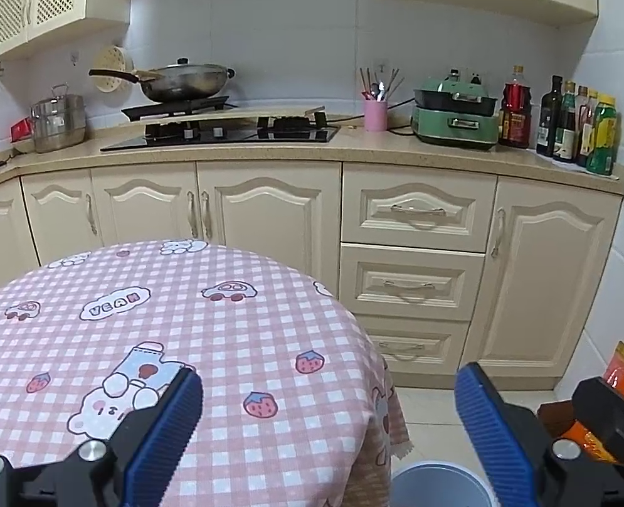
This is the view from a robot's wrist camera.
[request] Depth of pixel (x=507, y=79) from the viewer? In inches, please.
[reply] 48.9 inches.
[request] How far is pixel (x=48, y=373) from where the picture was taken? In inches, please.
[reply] Roughly 12.3 inches.
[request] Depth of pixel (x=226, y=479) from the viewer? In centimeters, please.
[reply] The depth is 22.7 centimeters.
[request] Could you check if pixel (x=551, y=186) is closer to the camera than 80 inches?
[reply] Yes
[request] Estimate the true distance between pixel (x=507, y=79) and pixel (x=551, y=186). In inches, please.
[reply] Around 24.9 inches.
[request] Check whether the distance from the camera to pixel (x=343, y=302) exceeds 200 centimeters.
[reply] No
